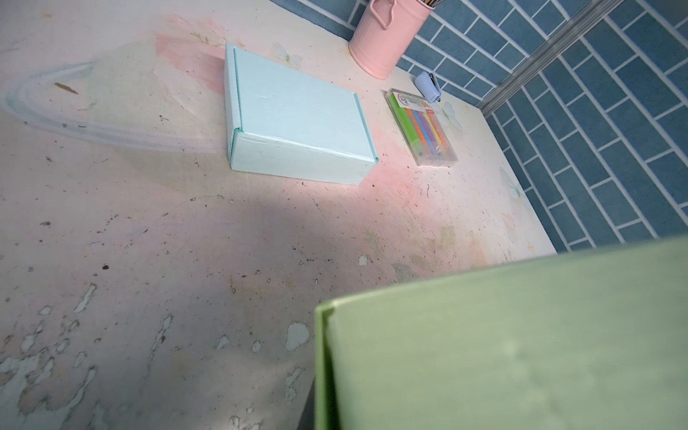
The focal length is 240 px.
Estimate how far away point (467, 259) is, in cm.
35.9
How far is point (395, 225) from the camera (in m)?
0.309
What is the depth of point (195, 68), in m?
0.255
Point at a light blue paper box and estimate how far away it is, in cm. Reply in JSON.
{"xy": [297, 126], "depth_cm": 23.1}
